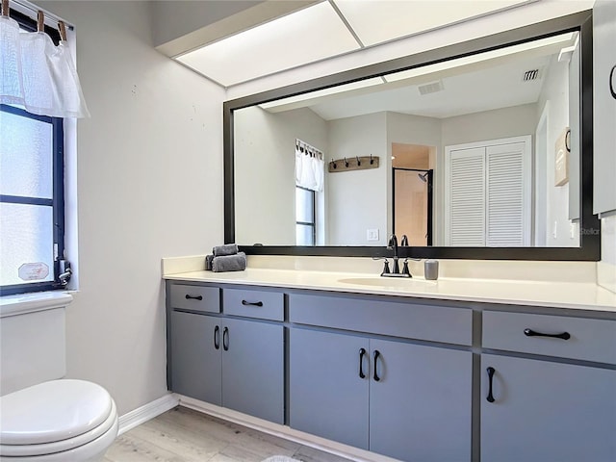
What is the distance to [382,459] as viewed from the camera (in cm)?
148

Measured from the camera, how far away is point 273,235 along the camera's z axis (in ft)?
8.07

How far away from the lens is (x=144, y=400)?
1.94 m

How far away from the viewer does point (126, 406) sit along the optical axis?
184 centimetres

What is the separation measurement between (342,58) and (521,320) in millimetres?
1834

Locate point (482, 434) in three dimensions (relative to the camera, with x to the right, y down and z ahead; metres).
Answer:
(0.67, 0.79, 1.26)

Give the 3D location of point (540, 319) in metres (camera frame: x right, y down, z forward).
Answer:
(0.84, 0.32, 1.17)

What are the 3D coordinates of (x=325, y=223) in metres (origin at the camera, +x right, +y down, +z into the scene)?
(0.12, -0.05, 2.29)

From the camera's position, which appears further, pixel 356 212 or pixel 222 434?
pixel 356 212

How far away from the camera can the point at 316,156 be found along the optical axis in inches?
92.3

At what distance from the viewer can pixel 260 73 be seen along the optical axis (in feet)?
7.81

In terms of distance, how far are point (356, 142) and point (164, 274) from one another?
1.52 meters

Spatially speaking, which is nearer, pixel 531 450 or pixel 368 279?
pixel 531 450

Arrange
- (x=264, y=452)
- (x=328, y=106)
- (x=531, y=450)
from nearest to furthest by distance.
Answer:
(x=531, y=450)
(x=264, y=452)
(x=328, y=106)

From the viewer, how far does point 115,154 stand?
1805mm

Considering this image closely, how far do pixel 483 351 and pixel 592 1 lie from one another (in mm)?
1718

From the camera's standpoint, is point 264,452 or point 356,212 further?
point 356,212

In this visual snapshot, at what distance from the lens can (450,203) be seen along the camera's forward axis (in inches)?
74.2

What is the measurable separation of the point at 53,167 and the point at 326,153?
5.13 ft

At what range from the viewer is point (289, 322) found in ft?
5.49

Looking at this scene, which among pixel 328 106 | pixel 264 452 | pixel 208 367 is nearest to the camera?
pixel 264 452

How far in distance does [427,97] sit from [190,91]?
1.58 m

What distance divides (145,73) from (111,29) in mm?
259
